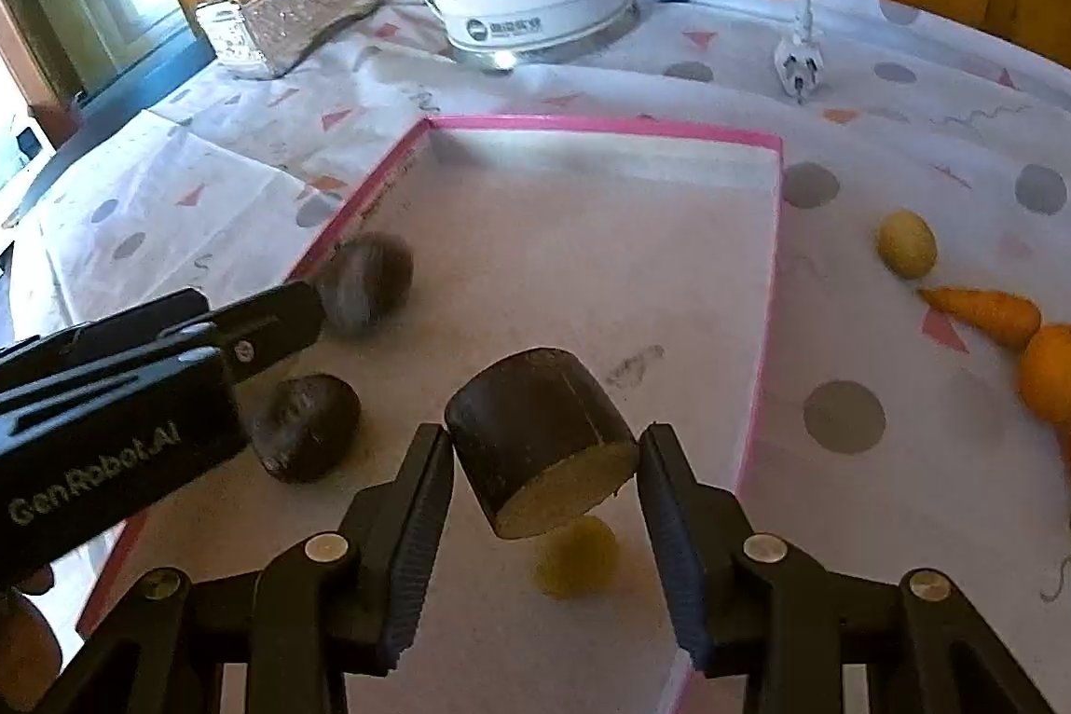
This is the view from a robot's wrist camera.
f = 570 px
<question>Could you estimate how far the carrot is from the camera? Answer in meters. Roughly is fine. Digits only.</question>
<answer>0.17</answer>
<question>Determine the physical width of the dark cut cylinder seen at (542,444). Answer in meters. Roughly is fine. Digits only.</question>
<answer>0.03</answer>
<question>Out of the dark cut cylinder seen at (542,444) and the small greenish round fruit seen at (905,238), which one is the farther away?</question>
<answer>small greenish round fruit</answer>
<question>Please give distance of the carrot seen at (1009,318) from the small greenish round fruit seen at (905,238). Answer in meters. Roughly is fine. Digits only.</question>
<answer>0.06</answer>
